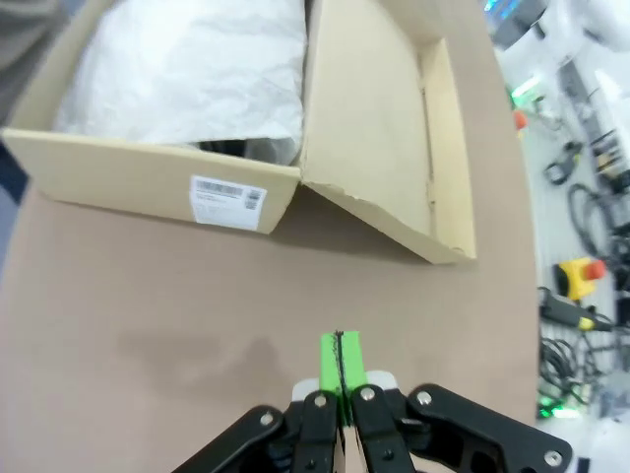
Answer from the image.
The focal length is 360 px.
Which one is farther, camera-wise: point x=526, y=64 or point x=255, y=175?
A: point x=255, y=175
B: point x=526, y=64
B: point x=526, y=64
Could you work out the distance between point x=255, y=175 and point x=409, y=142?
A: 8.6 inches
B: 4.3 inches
A: 8.6 inches
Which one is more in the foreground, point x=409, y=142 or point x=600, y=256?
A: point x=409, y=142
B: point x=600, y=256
A: point x=409, y=142
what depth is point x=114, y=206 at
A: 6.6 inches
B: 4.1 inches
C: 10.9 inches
C: 10.9 inches
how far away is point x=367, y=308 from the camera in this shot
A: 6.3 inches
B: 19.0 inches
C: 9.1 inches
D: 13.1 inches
D: 13.1 inches
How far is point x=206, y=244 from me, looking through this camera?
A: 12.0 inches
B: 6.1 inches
A: 12.0 inches
